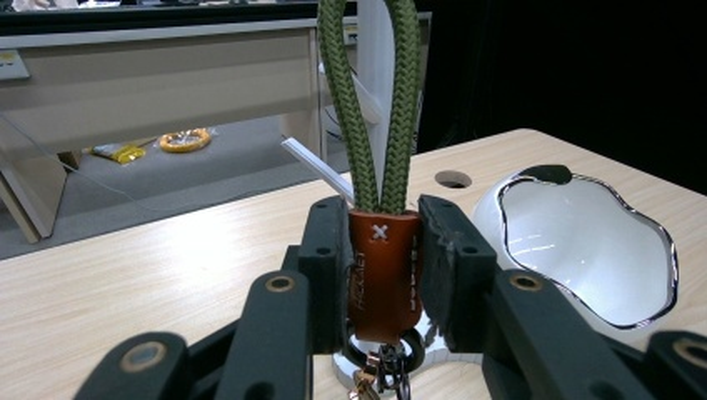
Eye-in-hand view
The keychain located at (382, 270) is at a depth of 3.7 inches.
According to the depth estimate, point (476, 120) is 53.9 inches from the camera.
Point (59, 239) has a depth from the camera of 55.8 inches.
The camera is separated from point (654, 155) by 35.0 inches.
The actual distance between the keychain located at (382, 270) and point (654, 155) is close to 42.9 inches.
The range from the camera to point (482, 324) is 3.1 inches.
